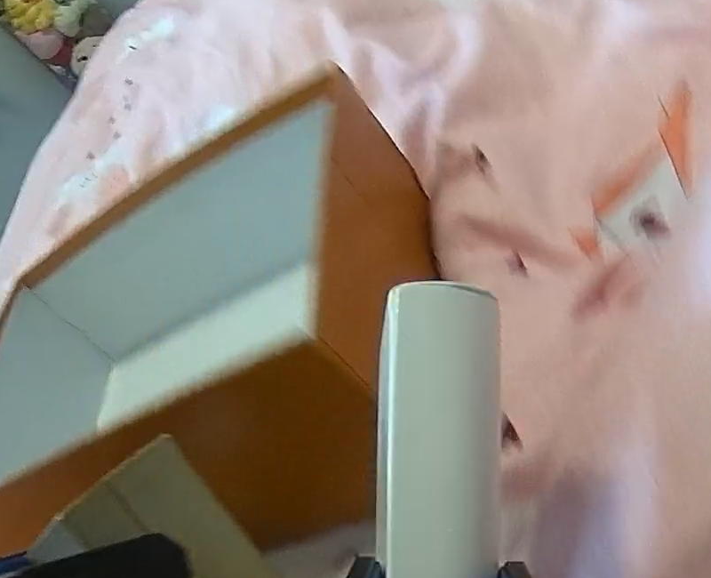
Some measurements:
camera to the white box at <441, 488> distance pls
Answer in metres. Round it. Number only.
0.12

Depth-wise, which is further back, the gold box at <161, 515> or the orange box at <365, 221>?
orange box

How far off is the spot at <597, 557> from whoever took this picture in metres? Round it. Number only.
0.19

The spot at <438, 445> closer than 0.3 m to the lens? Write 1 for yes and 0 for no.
1

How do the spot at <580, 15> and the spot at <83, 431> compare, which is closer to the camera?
spot at <580, 15>

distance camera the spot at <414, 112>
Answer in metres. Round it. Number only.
0.42

